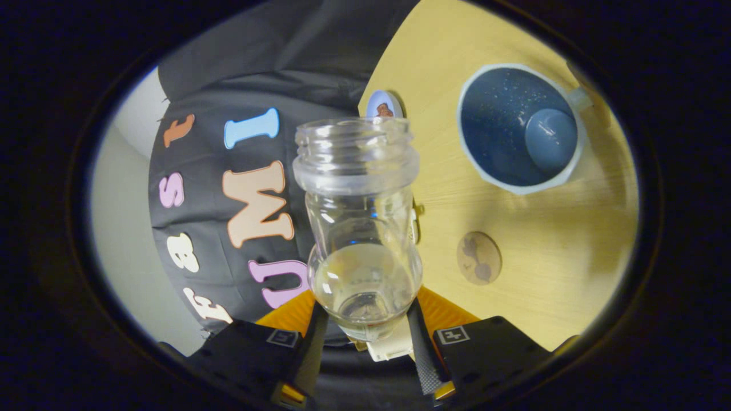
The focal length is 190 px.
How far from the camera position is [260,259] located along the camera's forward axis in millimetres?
626

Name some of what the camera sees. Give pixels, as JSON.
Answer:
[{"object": "bottle", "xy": [360, 228]}]

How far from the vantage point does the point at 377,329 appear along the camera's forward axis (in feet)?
0.329

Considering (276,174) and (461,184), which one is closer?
(461,184)

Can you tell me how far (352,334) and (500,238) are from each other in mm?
196

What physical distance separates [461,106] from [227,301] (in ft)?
3.513

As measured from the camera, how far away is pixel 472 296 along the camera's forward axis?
22.6cm

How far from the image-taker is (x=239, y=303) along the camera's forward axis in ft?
2.016

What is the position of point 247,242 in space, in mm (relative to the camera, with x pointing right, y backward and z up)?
(-485, -613, -135)

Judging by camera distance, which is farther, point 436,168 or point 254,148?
point 254,148

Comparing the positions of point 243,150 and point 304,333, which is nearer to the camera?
point 304,333

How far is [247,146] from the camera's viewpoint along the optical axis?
0.601 meters

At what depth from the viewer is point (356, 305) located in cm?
8.8

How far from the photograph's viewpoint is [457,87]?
0.188 metres

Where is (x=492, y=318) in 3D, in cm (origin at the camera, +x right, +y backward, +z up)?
(6.3, -6.6, -6.3)

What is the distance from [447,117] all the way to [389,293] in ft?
0.898

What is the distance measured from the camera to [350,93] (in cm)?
66.4

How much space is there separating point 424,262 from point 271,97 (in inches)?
36.83
